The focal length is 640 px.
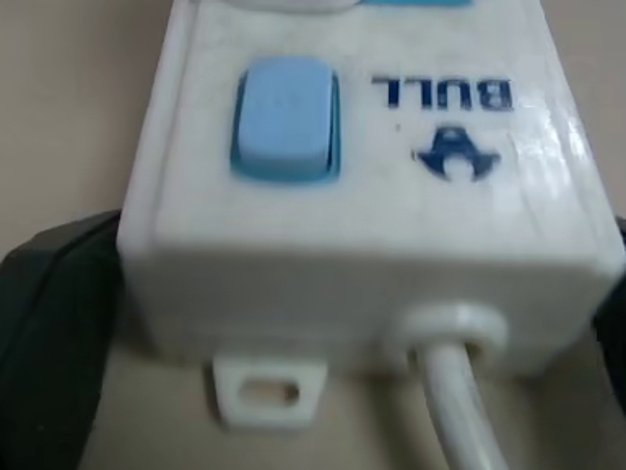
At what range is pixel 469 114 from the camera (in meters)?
0.082

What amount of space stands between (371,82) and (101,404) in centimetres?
5.8

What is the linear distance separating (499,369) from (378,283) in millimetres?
28

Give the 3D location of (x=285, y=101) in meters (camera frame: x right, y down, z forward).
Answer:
(-0.003, -0.016, 0.077)

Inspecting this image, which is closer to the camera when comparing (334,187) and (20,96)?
(334,187)

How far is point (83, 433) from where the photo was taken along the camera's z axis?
83mm

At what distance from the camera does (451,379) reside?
0.081 metres

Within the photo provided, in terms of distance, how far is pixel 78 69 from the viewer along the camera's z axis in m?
0.123

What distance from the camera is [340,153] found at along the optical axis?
7.7 centimetres

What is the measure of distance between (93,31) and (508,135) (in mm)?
90

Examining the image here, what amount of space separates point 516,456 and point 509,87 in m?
0.050

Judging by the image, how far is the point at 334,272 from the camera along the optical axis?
0.074 m

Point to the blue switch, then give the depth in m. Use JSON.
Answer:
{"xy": [285, 121], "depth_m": 0.075}

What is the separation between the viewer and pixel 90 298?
0.268 feet

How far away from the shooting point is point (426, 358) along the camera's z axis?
0.269 ft

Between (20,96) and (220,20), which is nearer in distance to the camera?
(220,20)

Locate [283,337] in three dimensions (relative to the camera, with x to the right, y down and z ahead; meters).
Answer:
(-0.004, 0.013, 0.085)
